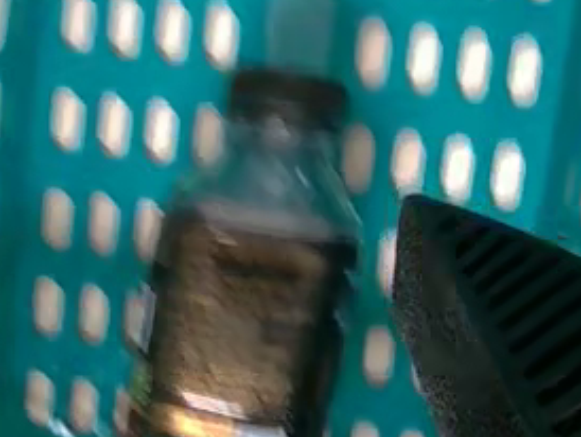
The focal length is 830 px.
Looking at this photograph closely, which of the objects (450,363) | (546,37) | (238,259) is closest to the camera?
(450,363)

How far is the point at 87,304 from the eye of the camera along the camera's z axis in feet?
1.027

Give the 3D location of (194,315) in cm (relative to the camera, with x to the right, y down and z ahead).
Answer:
(-2.8, 2.8, 23.8)

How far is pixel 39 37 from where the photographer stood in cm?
30.0

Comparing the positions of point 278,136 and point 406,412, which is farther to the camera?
point 406,412

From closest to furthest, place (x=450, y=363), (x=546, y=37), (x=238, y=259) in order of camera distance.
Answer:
1. (x=450, y=363)
2. (x=238, y=259)
3. (x=546, y=37)

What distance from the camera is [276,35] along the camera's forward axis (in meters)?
0.297

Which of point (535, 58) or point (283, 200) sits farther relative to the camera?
point (535, 58)

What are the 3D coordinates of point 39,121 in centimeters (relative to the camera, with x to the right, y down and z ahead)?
(-9.5, -3.6, 30.5)

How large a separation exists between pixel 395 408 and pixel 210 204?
12.3 cm

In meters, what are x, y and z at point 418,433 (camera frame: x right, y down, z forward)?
(0.048, 0.081, 0.315)

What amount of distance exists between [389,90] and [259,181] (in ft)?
0.259

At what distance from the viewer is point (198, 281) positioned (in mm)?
237

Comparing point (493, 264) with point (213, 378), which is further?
point (213, 378)

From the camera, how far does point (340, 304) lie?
9.68 inches

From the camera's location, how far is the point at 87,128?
12.01 inches

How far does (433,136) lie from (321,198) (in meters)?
0.074

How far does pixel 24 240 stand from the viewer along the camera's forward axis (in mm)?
309

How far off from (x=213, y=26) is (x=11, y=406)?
0.165m

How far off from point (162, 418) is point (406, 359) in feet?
0.350

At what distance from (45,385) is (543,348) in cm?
25.8

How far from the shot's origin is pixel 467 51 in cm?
30.0

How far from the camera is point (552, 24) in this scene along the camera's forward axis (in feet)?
0.980
